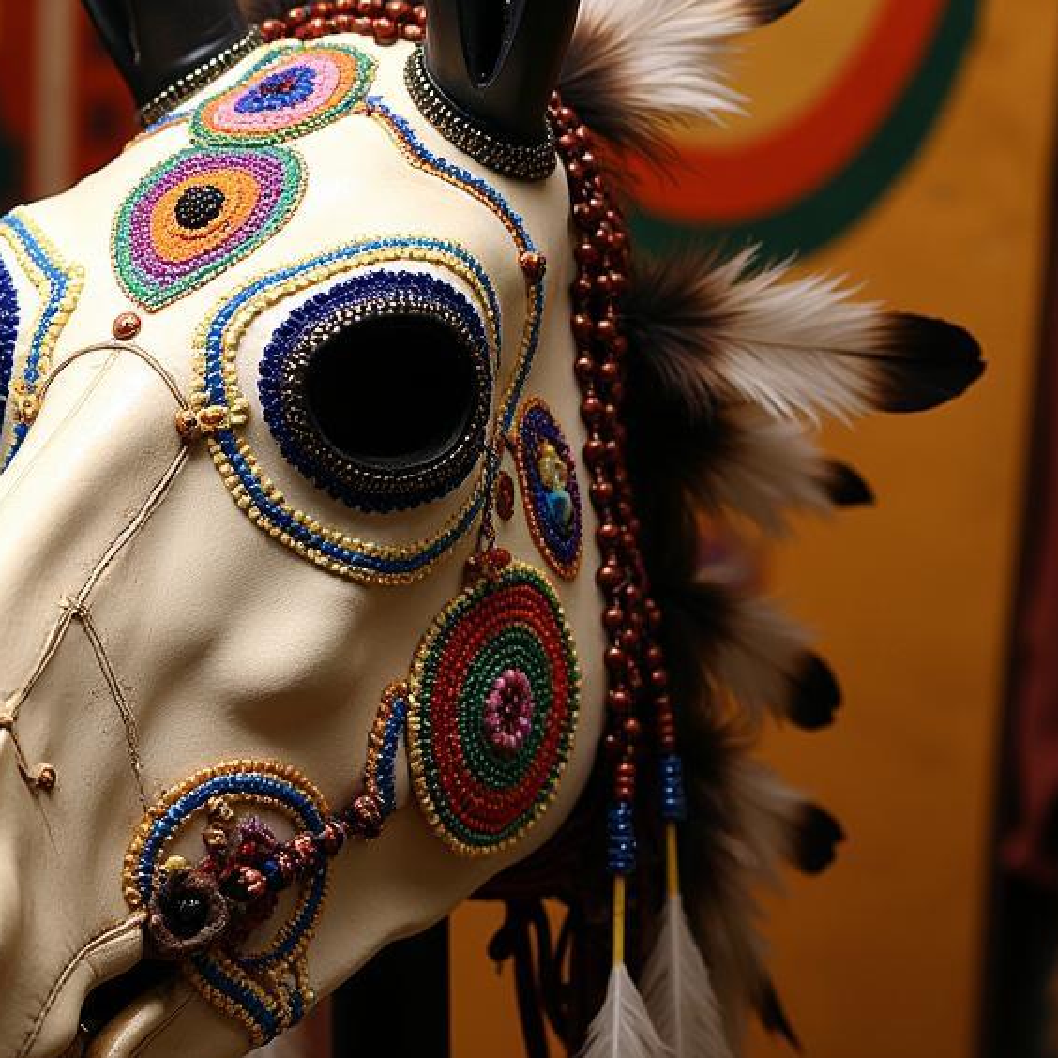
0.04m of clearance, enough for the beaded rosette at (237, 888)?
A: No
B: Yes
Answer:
A
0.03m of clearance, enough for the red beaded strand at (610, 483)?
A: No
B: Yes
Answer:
B
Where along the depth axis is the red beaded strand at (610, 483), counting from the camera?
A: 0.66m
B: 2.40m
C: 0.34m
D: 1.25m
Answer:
D
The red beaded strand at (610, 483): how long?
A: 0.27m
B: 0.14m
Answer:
A
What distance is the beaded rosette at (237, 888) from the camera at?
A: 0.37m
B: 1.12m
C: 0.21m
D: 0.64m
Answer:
B
